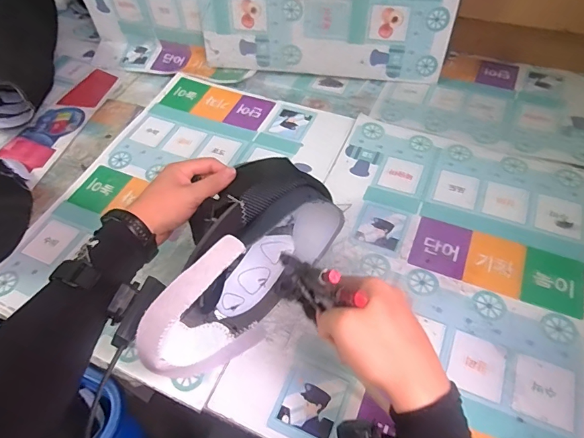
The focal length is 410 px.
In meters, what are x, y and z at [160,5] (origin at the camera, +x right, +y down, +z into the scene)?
(-0.263, -0.427, 0.811)

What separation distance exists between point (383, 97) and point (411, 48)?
3.91 inches

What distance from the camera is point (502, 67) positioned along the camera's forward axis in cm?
81.9

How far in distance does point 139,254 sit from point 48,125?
1.730 feet

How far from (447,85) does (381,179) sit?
29.6 cm

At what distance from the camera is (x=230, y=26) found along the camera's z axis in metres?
0.795

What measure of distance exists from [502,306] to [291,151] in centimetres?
39.9

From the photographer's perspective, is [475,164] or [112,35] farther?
[112,35]

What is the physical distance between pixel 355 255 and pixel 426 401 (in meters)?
0.287

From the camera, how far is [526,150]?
674 millimetres

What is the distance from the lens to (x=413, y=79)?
805 mm

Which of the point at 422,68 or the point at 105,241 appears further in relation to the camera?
the point at 422,68

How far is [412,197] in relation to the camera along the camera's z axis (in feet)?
2.061

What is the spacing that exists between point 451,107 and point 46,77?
2.708 feet

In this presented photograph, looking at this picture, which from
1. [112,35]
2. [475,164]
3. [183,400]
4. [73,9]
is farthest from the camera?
[73,9]

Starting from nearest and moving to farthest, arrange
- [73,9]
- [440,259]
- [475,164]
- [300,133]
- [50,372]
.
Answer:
1. [50,372]
2. [440,259]
3. [475,164]
4. [300,133]
5. [73,9]

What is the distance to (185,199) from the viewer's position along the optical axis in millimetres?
464

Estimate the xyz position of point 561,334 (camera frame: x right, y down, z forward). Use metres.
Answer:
(0.325, 0.139, 0.488)

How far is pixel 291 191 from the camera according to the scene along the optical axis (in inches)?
17.32

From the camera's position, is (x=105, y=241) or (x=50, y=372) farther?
(x=105, y=241)

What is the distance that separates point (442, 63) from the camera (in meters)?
0.774

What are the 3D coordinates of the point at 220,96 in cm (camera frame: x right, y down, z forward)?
(-14.2, -24.4, 80.6)

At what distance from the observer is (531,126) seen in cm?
71.3
